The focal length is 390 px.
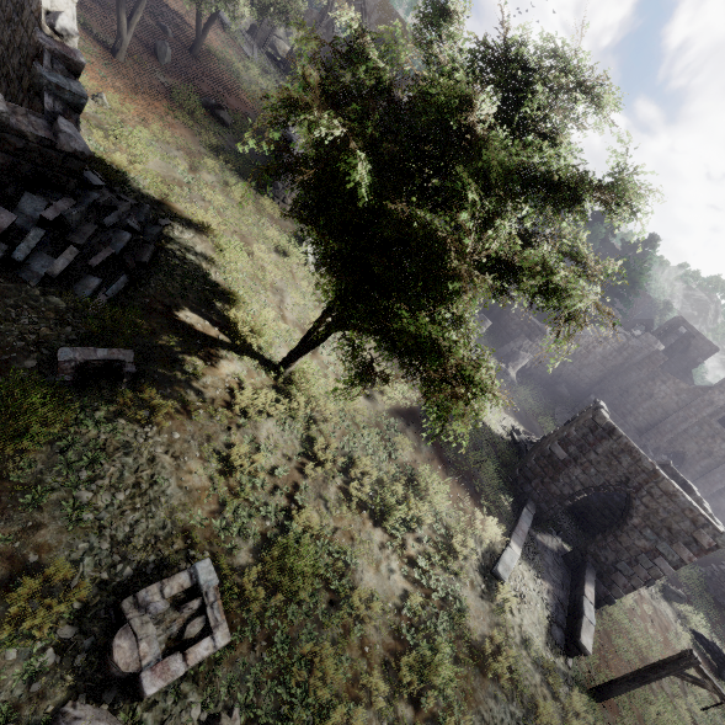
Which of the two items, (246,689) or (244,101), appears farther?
(244,101)

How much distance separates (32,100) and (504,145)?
10406 mm

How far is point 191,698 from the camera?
588 cm

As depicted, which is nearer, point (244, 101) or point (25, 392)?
point (25, 392)

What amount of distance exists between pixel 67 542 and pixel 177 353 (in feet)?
15.4

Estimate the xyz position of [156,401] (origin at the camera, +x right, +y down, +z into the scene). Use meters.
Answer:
(-4.36, 0.85, 8.42)

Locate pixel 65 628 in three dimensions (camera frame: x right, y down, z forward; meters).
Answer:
(-4.18, 3.75, 5.51)

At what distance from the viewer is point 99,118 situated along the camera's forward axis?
14.0 metres

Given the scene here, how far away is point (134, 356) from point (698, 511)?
18.7 metres

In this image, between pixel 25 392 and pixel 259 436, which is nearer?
pixel 25 392

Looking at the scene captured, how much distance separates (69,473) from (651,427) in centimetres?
3760

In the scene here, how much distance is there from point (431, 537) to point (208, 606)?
275 inches

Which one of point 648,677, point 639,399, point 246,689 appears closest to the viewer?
point 246,689

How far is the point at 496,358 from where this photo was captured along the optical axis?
1135 inches

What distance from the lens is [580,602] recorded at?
43.6 feet

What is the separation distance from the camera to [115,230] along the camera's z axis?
1043 centimetres

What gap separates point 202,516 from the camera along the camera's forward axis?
769 centimetres

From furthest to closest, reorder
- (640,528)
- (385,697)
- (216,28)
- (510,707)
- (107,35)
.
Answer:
(216,28)
(107,35)
(640,528)
(510,707)
(385,697)

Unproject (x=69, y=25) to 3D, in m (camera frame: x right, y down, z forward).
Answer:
(-6.68, -7.68, 9.35)

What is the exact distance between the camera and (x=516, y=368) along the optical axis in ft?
96.6

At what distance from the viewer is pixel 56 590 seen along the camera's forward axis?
18.8ft

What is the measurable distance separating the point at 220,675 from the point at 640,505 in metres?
15.4

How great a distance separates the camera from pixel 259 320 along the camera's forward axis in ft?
41.6
